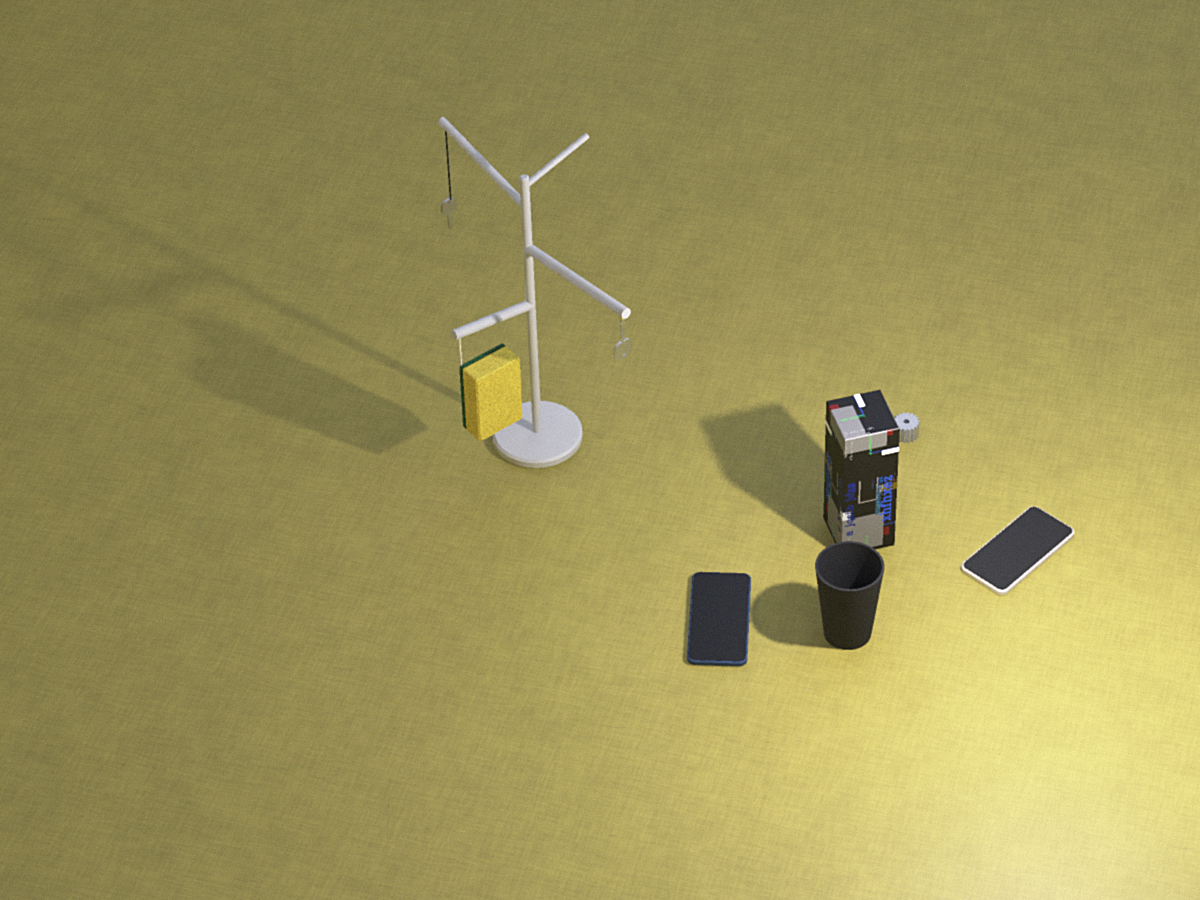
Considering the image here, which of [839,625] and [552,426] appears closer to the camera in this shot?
[839,625]

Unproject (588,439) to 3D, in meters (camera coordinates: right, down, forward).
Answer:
(-0.014, -0.013, 4.495)

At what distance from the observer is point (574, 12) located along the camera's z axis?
5116mm

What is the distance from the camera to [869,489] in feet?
14.011

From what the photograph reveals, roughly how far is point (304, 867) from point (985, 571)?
895mm

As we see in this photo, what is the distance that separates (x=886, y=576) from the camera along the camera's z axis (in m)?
4.314

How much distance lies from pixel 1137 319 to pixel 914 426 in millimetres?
367

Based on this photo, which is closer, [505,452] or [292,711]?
[292,711]

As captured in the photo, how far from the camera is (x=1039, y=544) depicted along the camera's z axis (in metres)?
4.334

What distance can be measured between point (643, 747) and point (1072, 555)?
1.943ft

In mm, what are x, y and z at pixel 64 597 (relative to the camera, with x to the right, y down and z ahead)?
(-639, 176, 4324)

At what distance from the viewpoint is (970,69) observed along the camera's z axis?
5.001 metres

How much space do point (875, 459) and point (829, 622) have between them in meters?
0.200

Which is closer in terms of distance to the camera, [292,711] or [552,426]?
[292,711]

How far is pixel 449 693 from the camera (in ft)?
13.773

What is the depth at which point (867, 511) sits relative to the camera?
4296 mm

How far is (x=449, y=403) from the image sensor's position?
4.548 metres
